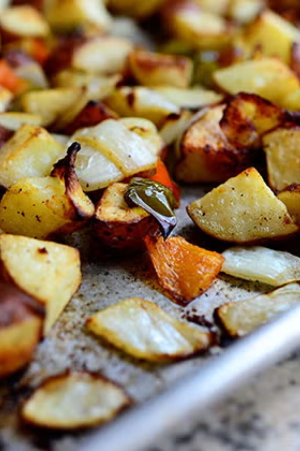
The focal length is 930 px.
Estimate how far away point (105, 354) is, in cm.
31.2
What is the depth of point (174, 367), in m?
0.307
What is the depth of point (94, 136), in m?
0.381
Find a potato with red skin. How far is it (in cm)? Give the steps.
Position in the image: (122, 221)
Edge pixels: (103, 194), (142, 248)
Apparent size = sqrt((142 - 103)^2 + (248 - 194)^2) = 67 px
Real size ≈ 2.5 cm
Depth = focal length * real size / apparent size = 930 * 2.5 / 67 = 34.7 cm
